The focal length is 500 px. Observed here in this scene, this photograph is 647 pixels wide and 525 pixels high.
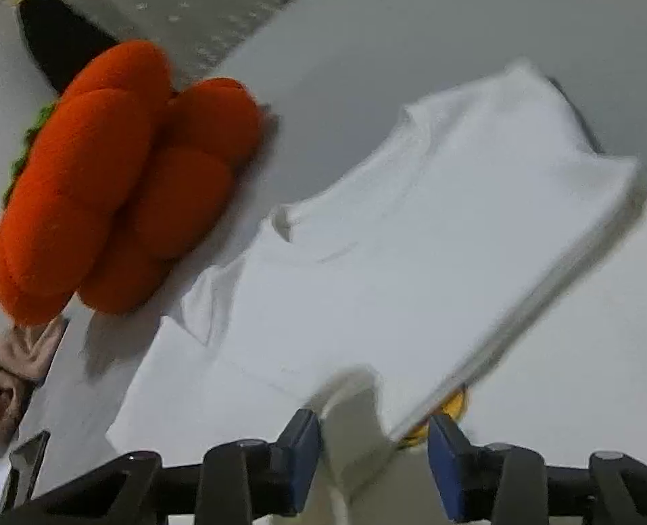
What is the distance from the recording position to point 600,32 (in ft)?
0.84

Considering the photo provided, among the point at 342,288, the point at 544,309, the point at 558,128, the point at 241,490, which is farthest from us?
the point at 342,288

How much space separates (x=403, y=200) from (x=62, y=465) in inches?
18.70

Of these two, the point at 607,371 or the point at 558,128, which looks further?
the point at 558,128

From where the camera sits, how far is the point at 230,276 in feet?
1.25

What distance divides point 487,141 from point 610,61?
8.9cm

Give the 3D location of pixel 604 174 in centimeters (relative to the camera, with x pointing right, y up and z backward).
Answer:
(11.7, 4.0, -18.6)

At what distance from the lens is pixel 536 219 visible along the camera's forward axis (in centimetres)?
20.6

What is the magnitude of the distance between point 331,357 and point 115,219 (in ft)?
1.02

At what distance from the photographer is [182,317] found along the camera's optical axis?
17.11 inches

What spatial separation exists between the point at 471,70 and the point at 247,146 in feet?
0.86

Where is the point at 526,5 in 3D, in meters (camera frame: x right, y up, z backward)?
(0.155, 0.208, -0.338)

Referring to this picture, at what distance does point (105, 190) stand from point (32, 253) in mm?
86

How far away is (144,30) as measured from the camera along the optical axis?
198.7cm

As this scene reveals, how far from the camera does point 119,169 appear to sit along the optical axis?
1.334 ft

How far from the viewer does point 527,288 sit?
190mm

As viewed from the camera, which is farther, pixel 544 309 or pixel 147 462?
pixel 544 309

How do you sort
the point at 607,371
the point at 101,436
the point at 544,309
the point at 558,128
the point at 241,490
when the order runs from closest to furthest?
the point at 241,490 < the point at 607,371 < the point at 544,309 < the point at 558,128 < the point at 101,436

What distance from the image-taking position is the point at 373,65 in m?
0.48

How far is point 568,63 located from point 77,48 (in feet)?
7.41

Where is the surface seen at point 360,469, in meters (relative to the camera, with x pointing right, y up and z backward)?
(0.014, -0.081, -0.184)

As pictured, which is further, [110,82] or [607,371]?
[110,82]

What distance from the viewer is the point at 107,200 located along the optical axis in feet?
1.35
